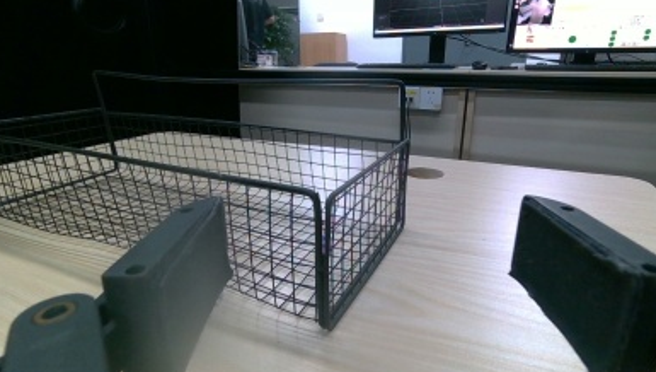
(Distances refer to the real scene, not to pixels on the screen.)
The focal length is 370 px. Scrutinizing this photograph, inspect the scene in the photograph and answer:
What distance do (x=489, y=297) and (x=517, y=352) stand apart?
0.05 m

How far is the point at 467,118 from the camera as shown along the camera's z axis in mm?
1013

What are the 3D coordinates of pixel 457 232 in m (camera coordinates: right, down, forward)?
(0.113, 0.041, 0.318)

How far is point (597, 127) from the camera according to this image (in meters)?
0.91

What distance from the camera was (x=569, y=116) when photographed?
91.9 cm

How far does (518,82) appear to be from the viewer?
3.029 ft

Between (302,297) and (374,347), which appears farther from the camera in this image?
(302,297)

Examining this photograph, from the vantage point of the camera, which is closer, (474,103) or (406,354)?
(406,354)

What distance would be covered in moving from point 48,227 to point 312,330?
0.27 metres

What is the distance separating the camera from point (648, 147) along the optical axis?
2.898ft

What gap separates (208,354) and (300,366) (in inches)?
1.90

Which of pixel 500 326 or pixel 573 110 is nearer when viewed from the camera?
pixel 500 326

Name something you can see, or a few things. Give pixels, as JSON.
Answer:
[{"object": "wire basket", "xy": [234, 200]}, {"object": "long counter", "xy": [489, 72]}]

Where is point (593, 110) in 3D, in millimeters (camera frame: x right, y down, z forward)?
(660, -189, 898)

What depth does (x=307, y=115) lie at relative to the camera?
1.37 metres

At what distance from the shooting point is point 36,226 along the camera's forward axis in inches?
13.15

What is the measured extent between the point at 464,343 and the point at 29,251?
321mm

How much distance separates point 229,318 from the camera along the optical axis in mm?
213
